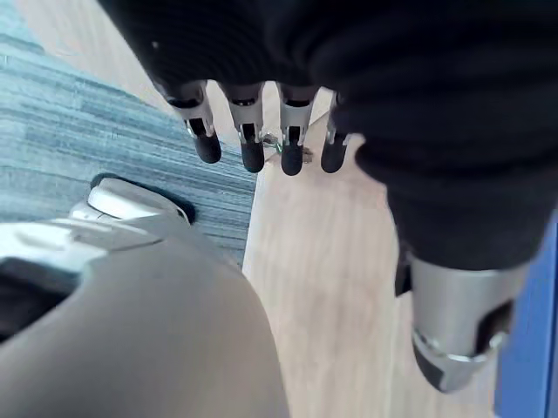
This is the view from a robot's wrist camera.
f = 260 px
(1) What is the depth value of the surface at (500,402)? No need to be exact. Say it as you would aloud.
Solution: Two hundred twenty-five millimetres
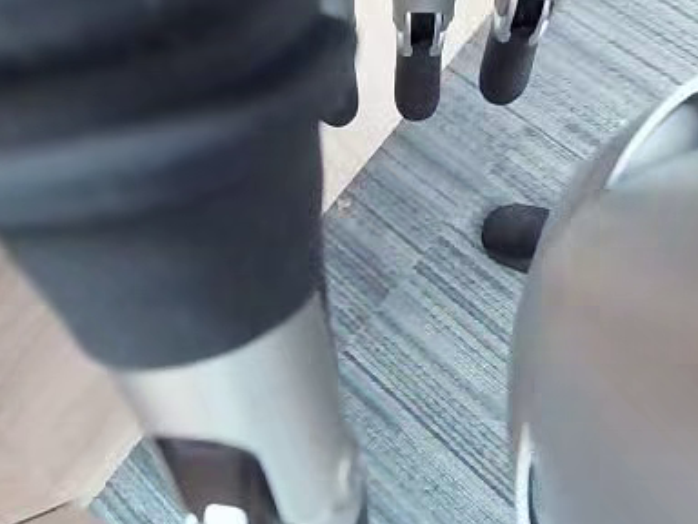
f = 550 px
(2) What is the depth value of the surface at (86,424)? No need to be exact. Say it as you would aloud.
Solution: Five hundred seventy-four millimetres
